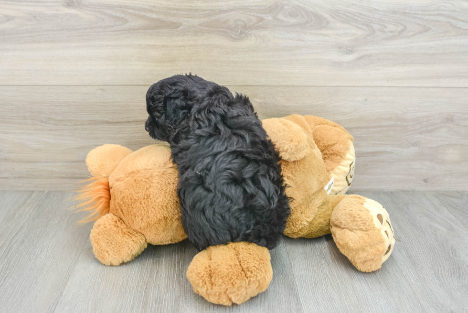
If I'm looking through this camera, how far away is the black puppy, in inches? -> 23.1
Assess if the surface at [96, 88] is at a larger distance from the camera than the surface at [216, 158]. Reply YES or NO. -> YES.
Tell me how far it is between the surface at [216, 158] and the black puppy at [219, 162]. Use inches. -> 0.3
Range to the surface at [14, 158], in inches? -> 33.2
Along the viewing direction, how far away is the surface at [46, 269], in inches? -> 26.1
